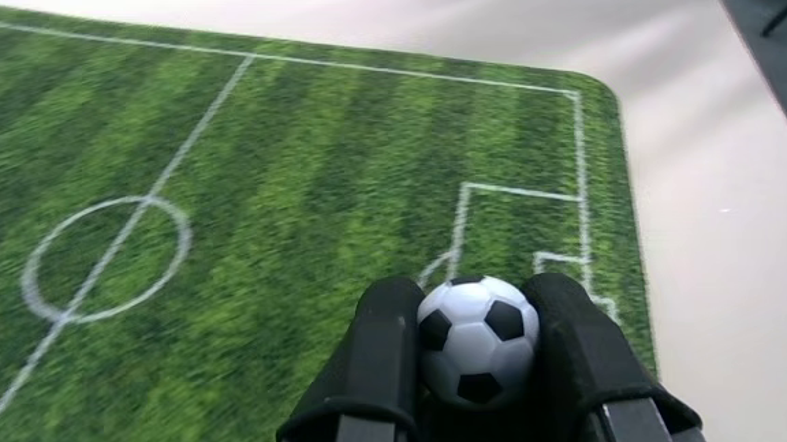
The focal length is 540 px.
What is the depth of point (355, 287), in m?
0.121
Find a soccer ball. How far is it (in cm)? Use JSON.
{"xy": [474, 337], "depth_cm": 7.9}
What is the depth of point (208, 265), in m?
0.125
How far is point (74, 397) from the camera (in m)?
0.103
